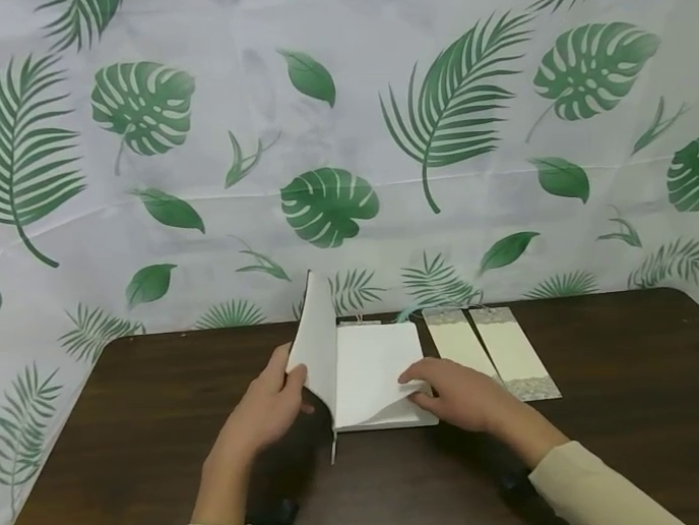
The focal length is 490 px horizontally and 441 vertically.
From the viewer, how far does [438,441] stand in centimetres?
62.4

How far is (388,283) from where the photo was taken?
0.830m

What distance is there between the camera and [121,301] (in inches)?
31.67

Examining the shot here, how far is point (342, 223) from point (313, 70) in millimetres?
248

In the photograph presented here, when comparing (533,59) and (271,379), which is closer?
(271,379)

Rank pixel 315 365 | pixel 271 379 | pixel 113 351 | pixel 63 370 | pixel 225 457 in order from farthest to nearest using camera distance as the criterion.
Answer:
pixel 113 351
pixel 63 370
pixel 315 365
pixel 271 379
pixel 225 457

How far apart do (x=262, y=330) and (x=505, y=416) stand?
47.5cm

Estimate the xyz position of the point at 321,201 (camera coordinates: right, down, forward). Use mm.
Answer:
(-42, -101, 728)

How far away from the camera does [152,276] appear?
79.4 centimetres

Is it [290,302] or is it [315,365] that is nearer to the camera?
[315,365]

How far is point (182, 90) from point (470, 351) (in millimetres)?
587

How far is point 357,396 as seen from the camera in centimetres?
66.8

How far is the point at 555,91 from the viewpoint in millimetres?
655

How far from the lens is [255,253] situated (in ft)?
2.552

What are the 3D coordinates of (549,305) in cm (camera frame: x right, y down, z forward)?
(36.0, 8.5, 87.2)

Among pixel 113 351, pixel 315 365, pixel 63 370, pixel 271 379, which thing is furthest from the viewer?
pixel 113 351

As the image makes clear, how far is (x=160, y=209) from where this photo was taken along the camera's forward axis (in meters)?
0.734

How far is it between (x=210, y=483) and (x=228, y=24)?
563mm

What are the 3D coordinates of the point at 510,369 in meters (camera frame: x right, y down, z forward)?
(0.240, 0.176, 0.723)

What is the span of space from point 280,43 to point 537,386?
620 millimetres

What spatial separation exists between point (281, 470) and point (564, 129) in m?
0.636

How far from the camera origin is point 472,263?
2.715 ft

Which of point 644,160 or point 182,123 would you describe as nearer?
point 182,123
